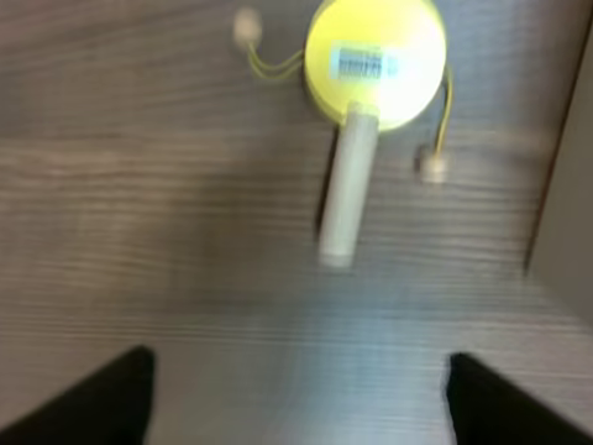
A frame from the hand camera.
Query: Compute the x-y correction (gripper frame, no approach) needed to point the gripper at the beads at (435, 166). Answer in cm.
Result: 5.3 right, 2.3 up
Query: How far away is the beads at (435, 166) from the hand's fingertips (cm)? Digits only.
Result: 10.0
